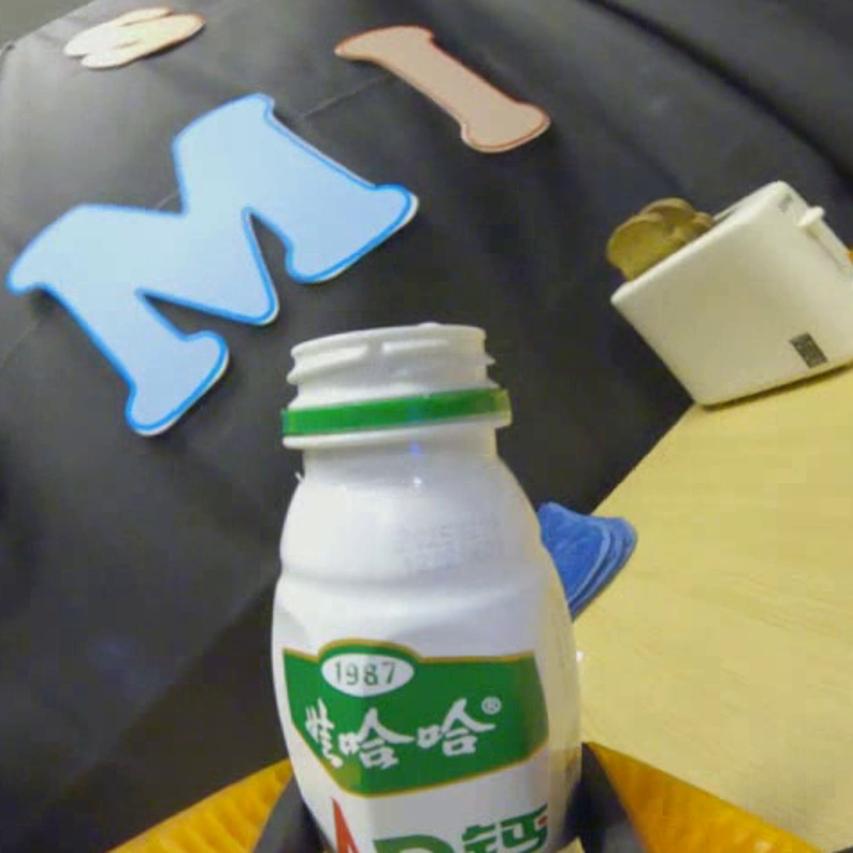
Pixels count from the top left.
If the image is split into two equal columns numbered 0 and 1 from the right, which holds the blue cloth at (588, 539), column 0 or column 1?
Column 0
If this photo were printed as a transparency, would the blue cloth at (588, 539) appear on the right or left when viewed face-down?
Left
